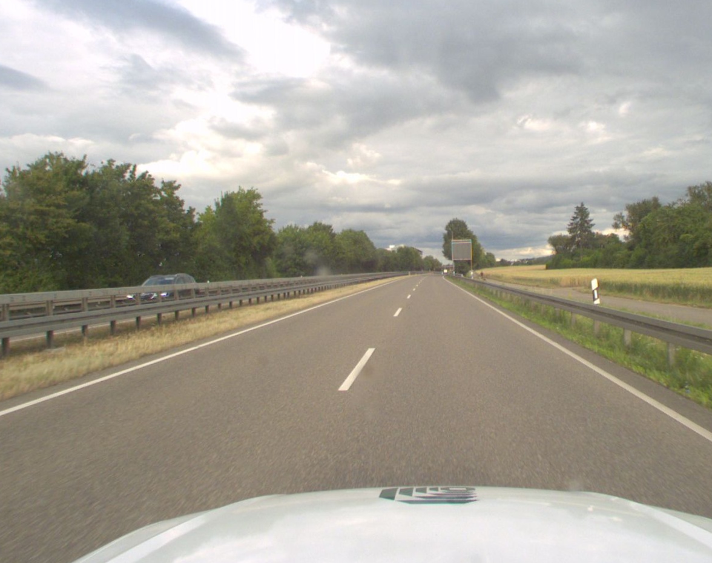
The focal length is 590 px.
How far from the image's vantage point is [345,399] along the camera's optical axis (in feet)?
23.2

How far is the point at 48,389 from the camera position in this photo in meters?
8.33

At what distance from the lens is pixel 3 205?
30.8 metres

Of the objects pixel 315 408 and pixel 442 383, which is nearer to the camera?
pixel 315 408

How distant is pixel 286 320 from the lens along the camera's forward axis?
61.1 feet

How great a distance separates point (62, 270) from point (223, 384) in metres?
33.1

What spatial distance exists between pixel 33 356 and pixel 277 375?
6.60 m

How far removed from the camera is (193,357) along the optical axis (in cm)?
1100

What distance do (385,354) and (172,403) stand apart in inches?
173

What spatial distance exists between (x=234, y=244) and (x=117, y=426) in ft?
190

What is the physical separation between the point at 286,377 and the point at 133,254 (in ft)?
123

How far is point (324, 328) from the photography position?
15.9 metres

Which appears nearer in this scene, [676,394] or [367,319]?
[676,394]

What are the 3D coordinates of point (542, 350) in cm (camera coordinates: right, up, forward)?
(349, -126, 1059)

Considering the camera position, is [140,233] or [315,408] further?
[140,233]

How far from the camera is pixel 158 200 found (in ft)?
143

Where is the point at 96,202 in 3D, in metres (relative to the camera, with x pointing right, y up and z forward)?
(-15.33, 4.77, 37.17)

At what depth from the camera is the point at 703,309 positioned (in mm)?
22392

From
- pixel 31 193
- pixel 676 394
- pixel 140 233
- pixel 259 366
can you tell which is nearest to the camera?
pixel 676 394

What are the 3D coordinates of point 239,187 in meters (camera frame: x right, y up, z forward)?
(-12.41, 10.26, 66.25)

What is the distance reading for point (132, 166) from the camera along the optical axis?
143 feet

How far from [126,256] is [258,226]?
23.9m

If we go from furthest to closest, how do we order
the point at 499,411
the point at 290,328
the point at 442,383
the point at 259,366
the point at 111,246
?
1. the point at 111,246
2. the point at 290,328
3. the point at 259,366
4. the point at 442,383
5. the point at 499,411
